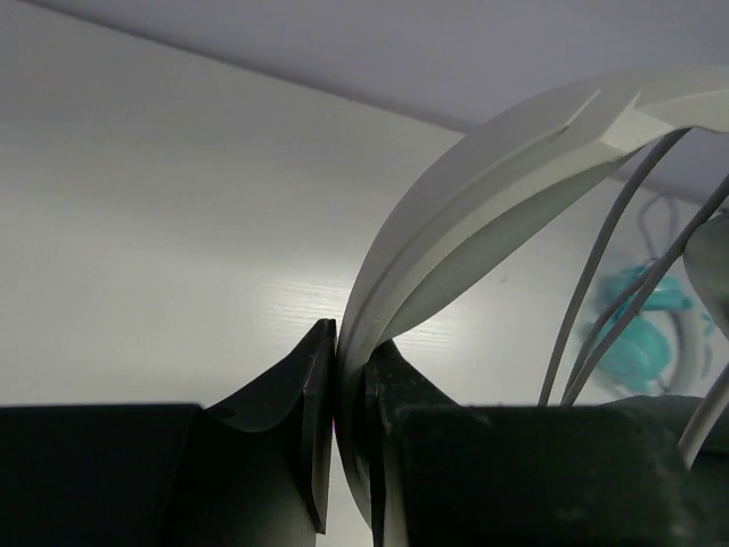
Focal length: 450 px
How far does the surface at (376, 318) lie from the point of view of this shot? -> Roughly 0.101 m from the viewpoint.
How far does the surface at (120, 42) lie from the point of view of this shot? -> Roughly 0.469 m from the viewpoint.
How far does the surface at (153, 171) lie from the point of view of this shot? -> Roughly 0.455 m from the viewpoint.
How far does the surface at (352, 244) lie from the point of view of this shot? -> Roughly 0.510 m from the viewpoint.
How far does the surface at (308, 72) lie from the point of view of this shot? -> Roughly 0.517 m from the viewpoint.
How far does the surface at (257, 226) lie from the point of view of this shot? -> Roughly 0.479 m from the viewpoint.
